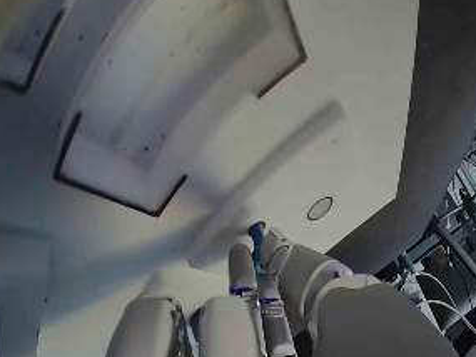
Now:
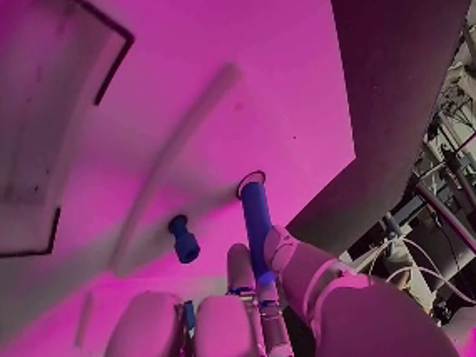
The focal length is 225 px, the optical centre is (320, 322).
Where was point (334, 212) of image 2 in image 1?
[367, 244]
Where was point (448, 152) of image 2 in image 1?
[466, 196]
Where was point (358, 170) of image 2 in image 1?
[394, 208]
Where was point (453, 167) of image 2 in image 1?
[470, 211]
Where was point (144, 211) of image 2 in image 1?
[235, 209]
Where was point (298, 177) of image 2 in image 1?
[351, 208]
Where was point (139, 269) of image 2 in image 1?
[210, 264]
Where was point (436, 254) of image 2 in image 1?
[452, 290]
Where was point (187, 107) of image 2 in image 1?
[298, 129]
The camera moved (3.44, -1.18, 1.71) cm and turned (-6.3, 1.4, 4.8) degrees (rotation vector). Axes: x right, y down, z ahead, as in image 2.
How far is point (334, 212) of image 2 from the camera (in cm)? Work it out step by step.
Match in image 1: (367, 244)
Lens distortion: too large to triangulate
Depth ~ 31.8 cm
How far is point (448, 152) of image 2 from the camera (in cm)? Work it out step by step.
Match in image 1: (466, 196)
Lens distortion: too large to triangulate
Depth ~ 51.7 cm
